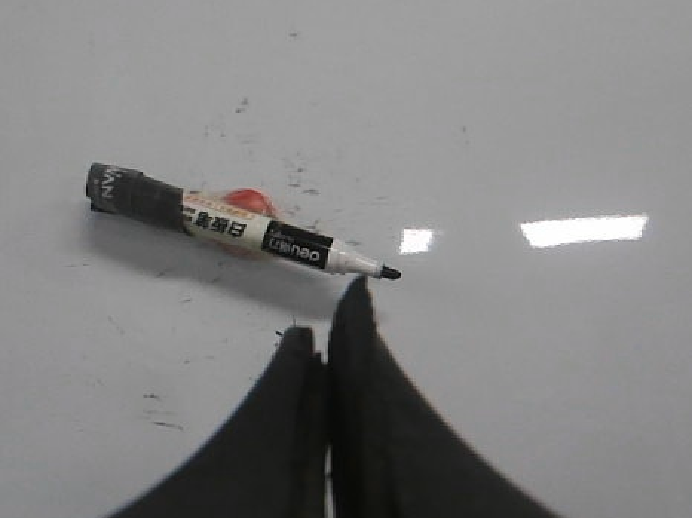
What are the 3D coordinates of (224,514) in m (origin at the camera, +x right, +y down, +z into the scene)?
(-0.011, 0.023, 0.067)

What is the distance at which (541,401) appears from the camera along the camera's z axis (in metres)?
0.326

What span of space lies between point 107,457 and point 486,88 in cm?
23.6

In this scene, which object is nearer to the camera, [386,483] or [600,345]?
[386,483]

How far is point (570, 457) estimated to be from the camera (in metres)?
0.326

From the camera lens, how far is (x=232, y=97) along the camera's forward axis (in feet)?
1.090

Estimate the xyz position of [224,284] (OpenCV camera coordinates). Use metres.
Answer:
(-0.054, 0.011, 0.327)

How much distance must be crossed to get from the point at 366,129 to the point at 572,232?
0.103m

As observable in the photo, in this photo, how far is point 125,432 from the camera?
325 millimetres

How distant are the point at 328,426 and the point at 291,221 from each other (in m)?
0.221

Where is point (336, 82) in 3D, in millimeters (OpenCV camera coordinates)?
(-4, -82, 332)

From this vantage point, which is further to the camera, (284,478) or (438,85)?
(438,85)

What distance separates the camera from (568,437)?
32.6cm

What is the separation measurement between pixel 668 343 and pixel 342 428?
0.862 ft

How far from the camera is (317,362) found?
0.384ft

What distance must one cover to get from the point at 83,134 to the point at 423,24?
0.543 ft

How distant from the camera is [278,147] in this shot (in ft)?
1.084

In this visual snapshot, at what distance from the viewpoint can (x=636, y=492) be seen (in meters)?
0.325

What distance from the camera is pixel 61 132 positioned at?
0.332 m

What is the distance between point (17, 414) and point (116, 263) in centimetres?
7.8

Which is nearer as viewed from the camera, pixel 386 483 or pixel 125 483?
pixel 386 483
